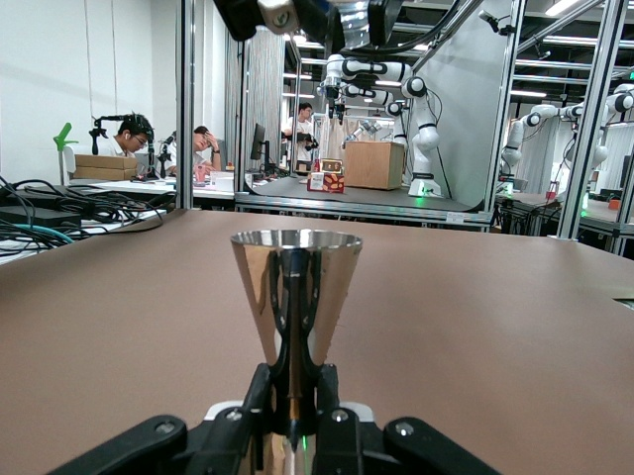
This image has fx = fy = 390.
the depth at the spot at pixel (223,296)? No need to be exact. ~0.5 metres
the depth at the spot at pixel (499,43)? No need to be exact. ~1.8 metres
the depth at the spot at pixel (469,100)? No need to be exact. ~2.2 metres
